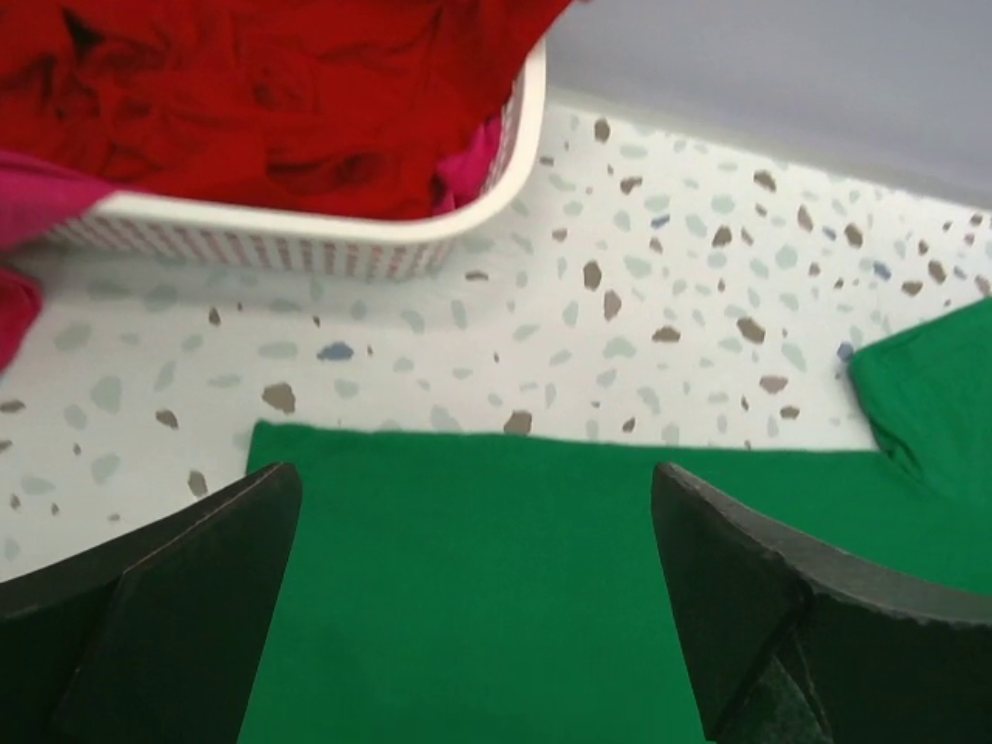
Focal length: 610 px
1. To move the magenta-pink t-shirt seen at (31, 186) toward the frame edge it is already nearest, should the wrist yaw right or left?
right
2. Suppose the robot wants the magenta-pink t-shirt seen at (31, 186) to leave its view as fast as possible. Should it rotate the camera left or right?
right
